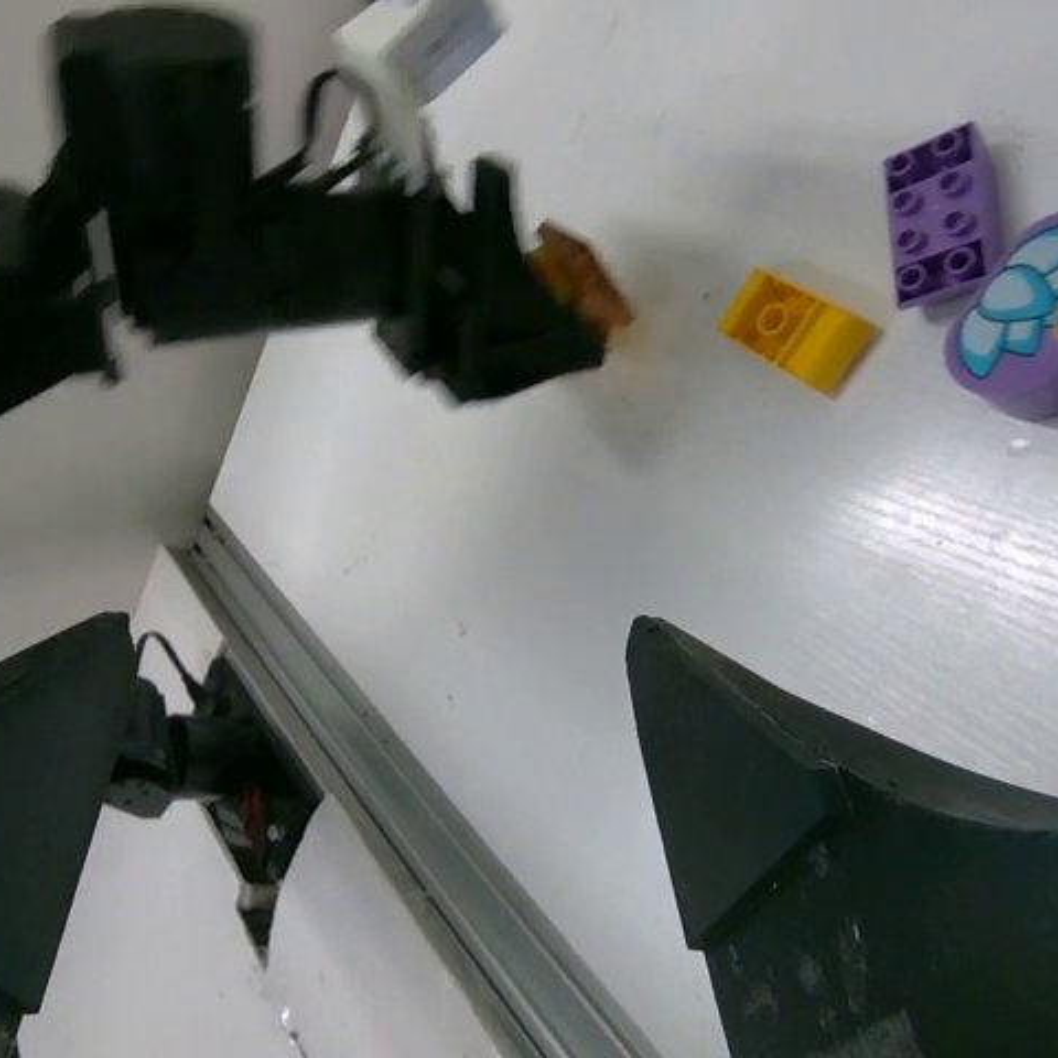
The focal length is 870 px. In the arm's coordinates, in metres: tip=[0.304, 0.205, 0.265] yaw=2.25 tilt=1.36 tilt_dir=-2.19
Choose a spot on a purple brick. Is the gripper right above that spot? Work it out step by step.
Purple brick: pixel (944, 199)
Going straight down, the gripper lands at: (966, 740)
Gap right in the image: about 0.040 m (measured parallel to the ground, though from here the point appears left of the landing spot)
Gap up in the image: about 0.186 m
Image right, in the arm's axes = (cos(yaw), sin(yaw)) = (cos(2.25), sin(2.25)) = (-0.628, 0.778)
Image up, in the arm's axes = (-sin(yaw), cos(yaw)) = (-0.778, -0.628)
Move = gap right * image right + gap up * image up = 0.040 * (-0.628, 0.778) + 0.186 * (-0.778, -0.628) = (-0.170, -0.086) m
Target = tip + move = (0.304, 0.205) + (-0.170, -0.086) = (0.134, 0.119) m
Distance to move = sqrt((-0.170)^2 + (-0.086)^2) = 0.191 m
Lined up (within 0.02 m)? 0.191 >= 0.02, so no
